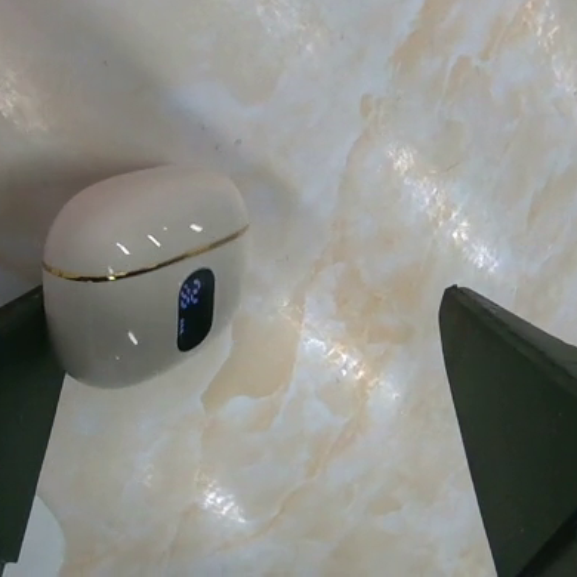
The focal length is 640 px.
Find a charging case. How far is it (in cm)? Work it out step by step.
Pixel: (142, 265)
Opposite edges: (131, 173), (164, 369)
Span in pixels = sqrt((164 - 131)**2 + (369 - 173)**2) = 199 px
Physical span ~ 4.2 cm
Distance = focal length * physical span / span in pixels = 640 * 4.2 / 199 = 13.5 cm
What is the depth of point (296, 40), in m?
0.164
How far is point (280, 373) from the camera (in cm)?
19.6
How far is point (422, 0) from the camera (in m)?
0.180
